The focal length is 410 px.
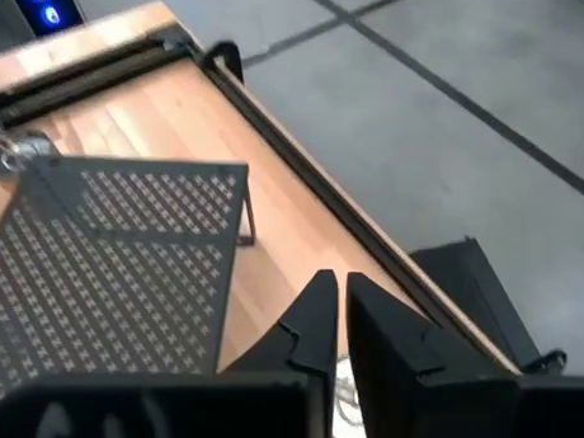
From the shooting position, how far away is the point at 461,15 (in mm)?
2237

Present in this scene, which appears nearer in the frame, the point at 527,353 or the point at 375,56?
the point at 527,353

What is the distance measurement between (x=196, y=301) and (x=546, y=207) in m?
1.606

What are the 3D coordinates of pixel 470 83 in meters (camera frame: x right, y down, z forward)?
(0.852, -0.648, 1.926)

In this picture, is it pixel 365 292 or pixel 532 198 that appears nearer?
pixel 365 292

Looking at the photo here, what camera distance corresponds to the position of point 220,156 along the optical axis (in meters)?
0.595

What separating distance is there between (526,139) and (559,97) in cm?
36.0

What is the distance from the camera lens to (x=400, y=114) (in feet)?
5.943

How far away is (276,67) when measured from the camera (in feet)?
6.541

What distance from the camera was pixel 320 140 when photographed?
68.28 inches

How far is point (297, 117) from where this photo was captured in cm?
180.8

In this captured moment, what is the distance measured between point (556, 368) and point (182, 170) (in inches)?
16.47

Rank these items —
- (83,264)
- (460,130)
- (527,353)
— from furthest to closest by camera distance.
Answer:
(460,130)
(527,353)
(83,264)

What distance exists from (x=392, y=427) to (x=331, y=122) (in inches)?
70.27

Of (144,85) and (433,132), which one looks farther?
(433,132)

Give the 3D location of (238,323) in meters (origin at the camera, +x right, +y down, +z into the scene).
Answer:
(-0.060, 0.116, 0.461)

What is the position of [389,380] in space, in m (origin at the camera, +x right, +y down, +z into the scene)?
(0.018, 0.030, 0.074)

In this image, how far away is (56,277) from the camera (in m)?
0.347

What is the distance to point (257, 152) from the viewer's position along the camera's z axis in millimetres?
599

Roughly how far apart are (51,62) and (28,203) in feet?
1.409

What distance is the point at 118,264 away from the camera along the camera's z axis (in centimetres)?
35.4

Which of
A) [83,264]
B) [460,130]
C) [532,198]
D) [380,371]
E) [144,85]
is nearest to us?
[380,371]

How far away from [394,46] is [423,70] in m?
0.222
